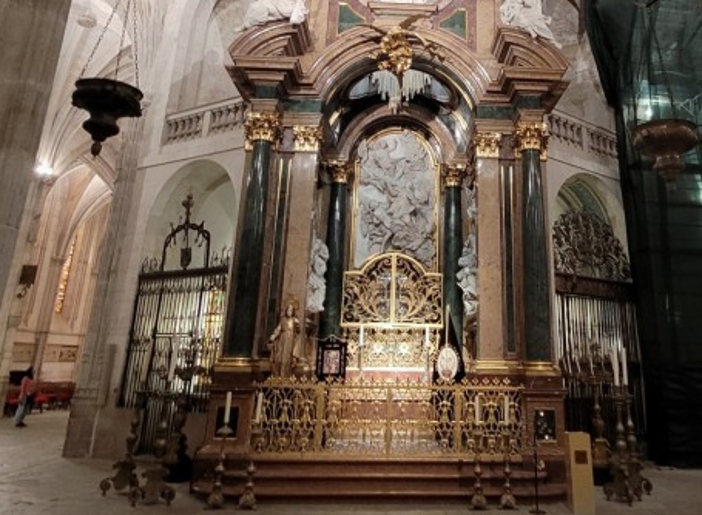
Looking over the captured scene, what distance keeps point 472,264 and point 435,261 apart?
32.7 inches

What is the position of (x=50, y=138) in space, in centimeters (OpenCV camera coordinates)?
(-869, -374, 1961)

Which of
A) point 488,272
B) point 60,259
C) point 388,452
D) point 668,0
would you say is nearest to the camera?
point 388,452

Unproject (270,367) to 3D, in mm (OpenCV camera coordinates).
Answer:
(-1024, 1414, 9549)

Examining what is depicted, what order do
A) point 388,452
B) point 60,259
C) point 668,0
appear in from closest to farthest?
point 388,452 < point 668,0 < point 60,259

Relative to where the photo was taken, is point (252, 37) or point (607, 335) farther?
point (607, 335)

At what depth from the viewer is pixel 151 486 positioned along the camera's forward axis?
791cm

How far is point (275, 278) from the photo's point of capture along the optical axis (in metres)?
9.93

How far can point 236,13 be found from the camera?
14387 millimetres

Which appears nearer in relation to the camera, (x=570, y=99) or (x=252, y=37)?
(x=252, y=37)

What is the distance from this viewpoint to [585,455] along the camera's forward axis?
709 centimetres

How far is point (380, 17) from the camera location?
10540 mm

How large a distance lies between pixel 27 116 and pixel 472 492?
6.37 meters

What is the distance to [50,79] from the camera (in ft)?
10.8

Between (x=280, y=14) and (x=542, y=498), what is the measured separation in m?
8.34

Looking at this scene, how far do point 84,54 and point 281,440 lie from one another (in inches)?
545

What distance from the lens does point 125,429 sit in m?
12.3

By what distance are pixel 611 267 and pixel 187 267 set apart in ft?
27.5

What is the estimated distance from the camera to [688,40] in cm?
1158

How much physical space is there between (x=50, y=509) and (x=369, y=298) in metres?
4.97

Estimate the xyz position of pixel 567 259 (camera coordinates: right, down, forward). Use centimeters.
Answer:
(421, -1, 1194)

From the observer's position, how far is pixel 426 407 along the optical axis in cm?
964

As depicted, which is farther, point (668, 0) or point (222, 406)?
point (668, 0)
